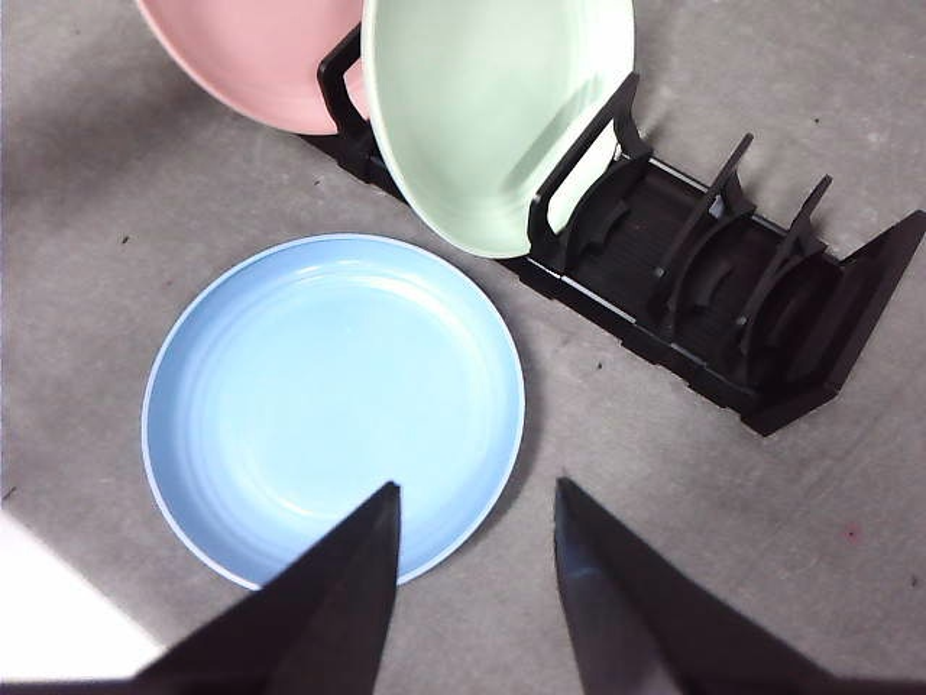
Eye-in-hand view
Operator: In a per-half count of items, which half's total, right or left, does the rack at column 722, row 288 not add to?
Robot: left
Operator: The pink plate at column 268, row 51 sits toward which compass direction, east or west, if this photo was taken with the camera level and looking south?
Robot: east
